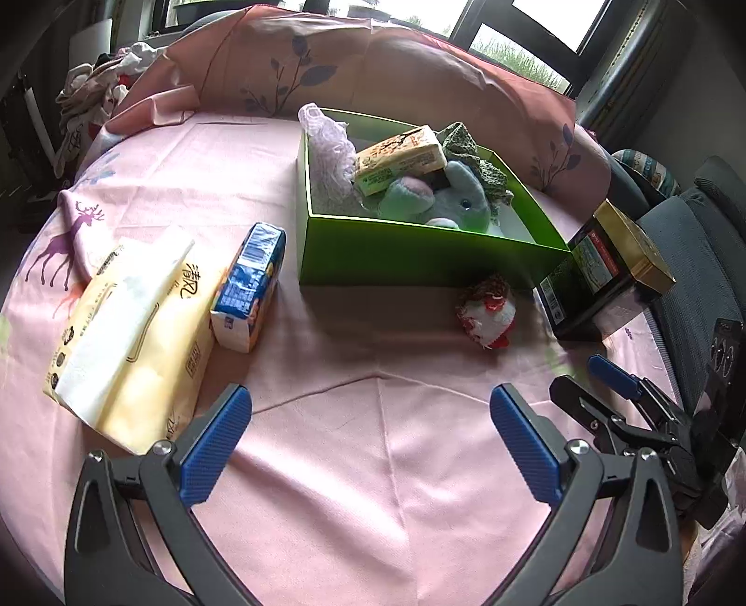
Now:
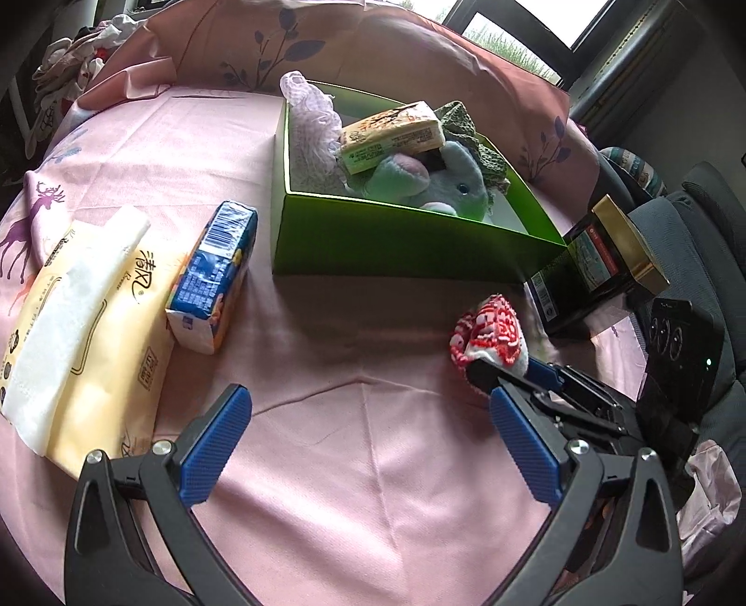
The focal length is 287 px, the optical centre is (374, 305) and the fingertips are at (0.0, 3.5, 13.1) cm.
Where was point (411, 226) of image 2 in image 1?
[419, 241]
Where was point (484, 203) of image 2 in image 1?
[486, 215]
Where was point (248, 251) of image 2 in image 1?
[278, 264]
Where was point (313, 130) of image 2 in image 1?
[329, 159]
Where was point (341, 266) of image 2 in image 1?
[359, 277]
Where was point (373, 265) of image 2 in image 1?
[388, 276]
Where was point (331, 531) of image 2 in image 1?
[345, 506]
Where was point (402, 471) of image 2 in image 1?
[412, 456]
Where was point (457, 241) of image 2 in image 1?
[463, 252]
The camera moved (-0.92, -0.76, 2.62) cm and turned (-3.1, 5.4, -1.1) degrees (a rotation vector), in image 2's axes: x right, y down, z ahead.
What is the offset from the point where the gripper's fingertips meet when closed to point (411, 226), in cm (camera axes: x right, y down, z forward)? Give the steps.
Match in image 1: (419, 241)
Lens distortion: small
Corrected for the turn = (419, 241) rotated by (3.1, -5.4, 1.1) degrees = (393, 226)
Shift in x = 393 - 411 = -18 px
Pixels from centre = 393 - 374 = 19 px
Depth = (focal length * move right - pixels from centre * move ahead) / shift = (287 * (-0.92) - 19 * 2.62) / (-18) = (-264.04 - 49.78) / (-18) = -313.82 / (-18) = 17.4 cm
Right of the camera ~ 2.3 cm
Down from the camera ~ -5.0 cm
Offset = (right, down, depth) - fingertips = (2.3, -5.0, 17.4) - (0.0, 3.5, 13.1) = (2.3, -8.5, 4.3) cm
Is that point where the fingertips would close? no
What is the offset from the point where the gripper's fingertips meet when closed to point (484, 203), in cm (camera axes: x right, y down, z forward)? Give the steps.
Match in image 1: (486, 215)
Lens distortion: large, but it has little effect on this depth
Corrected for the turn = (486, 215) rotated by (3.1, -5.4, 1.1) degrees = (459, 203)
Shift in x = 459 - 484 = -25 px
Pixels from centre = 459 - 374 = 85 px
Depth = (focal length * move right - pixels from centre * move ahead) / shift = (287 * (-0.92) - 85 * 2.62) / (-25) = (-264.04 - 222.7) / (-25) = -486.74 / (-25) = 19.5 cm
Right of the camera ~ 8.3 cm
Down from the camera ~ -7.7 cm
Offset = (right, down, depth) - fingertips = (8.3, -7.7, 19.5) - (0.0, 3.5, 13.1) = (8.3, -11.2, 6.4) cm
Is that point where the fingertips would close? no
